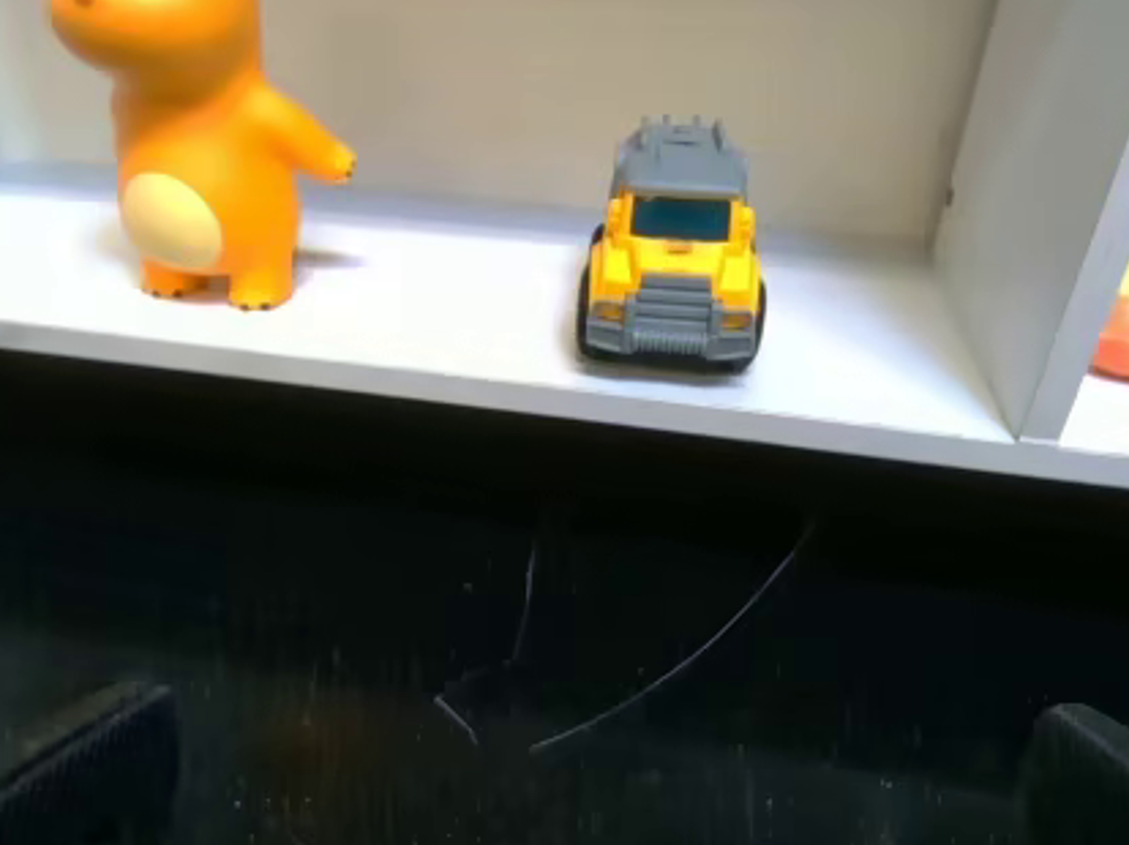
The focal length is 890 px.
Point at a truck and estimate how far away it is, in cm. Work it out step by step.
Location: (672, 243)
Edges: (594, 233), (757, 250)
Apparent span = sqrt((757 - 594)^2 + (250 - 233)^2) = 164 px
Physical span ≈ 5.4 cm
Distance = focal length * physical span / apparent span = 890 * 5.4 / 164 = 29.3 cm
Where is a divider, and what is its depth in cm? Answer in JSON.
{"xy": [1078, 205], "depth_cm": 26.2}
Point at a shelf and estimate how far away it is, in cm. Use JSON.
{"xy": [385, 328], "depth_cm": 33.7}
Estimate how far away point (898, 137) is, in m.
0.421
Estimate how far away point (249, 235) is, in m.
0.328
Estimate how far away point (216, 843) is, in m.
0.253
